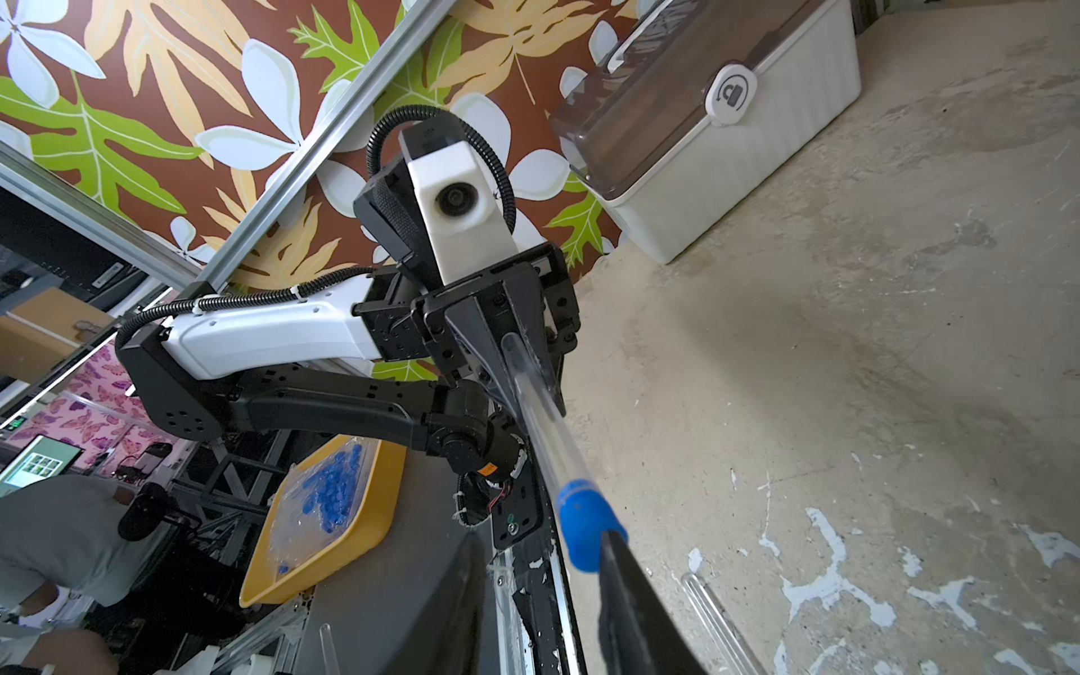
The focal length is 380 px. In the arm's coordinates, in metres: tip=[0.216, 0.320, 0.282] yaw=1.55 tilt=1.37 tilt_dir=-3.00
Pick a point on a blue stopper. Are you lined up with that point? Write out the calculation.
Blue stopper: pixel (584, 526)
Spot straight below the gripper: (561, 564)
Gap right in the image ≈ 0.010 m
Gap up in the image ≈ 0.006 m
Image right, in the arm's axes = (cos(yaw), sin(yaw)) = (cos(1.55), sin(1.55)) = (0.021, 1.000)
Image up, in the arm's axes = (-sin(yaw), cos(yaw)) = (-1.000, 0.021)
Move = gap right · image right + gap up · image up = 0.010 · (0.021, 1.000) + 0.006 · (-1.000, 0.021) = (-0.006, 0.010) m
Goal = tip + move = (0.216, 0.320) + (-0.006, 0.010) = (0.210, 0.330) m
Length of the move = √((-0.006)² + 0.010²) = 0.012 m
Lined up (within 0.02 m)? 0.012 < 0.02, so yes
